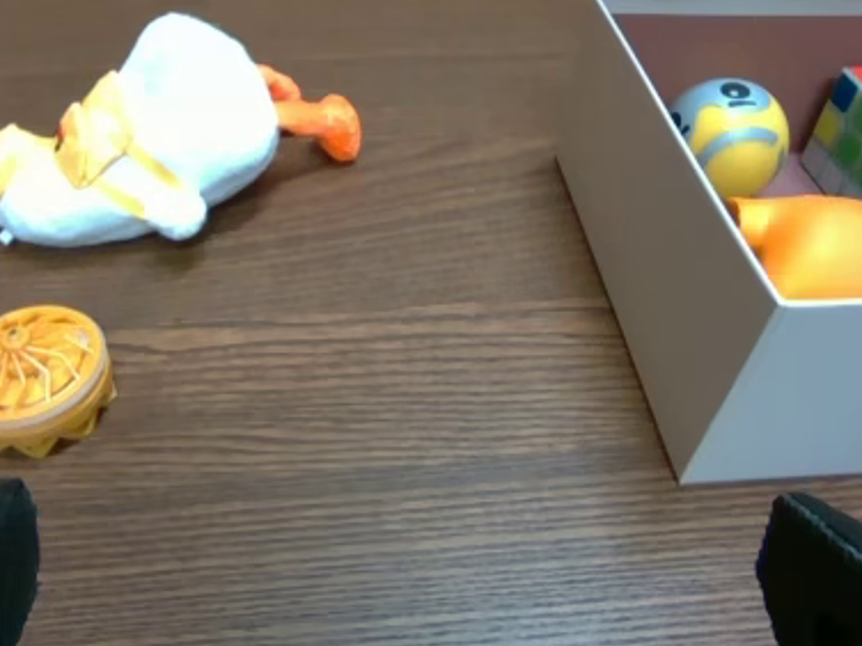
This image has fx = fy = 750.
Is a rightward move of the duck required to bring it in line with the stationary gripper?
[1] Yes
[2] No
[1]
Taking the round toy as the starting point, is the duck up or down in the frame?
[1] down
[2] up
[2]
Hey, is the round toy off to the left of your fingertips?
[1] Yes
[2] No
[1]
